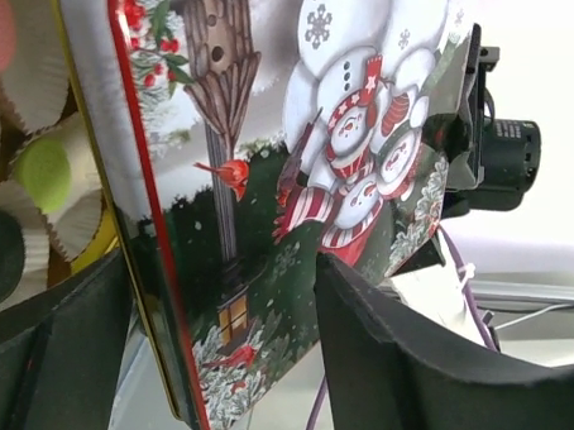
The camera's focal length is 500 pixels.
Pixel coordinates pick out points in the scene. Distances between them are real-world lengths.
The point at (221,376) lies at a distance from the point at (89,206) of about 213 millimeters.
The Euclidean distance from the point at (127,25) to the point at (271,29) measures 38 millimeters.
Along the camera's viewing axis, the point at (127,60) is 85 millimeters out.
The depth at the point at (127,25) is 82 millimeters.
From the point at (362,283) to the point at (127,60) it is 70 millimeters.
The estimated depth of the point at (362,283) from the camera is 116 millimeters.
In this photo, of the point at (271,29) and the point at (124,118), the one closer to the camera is the point at (124,118).
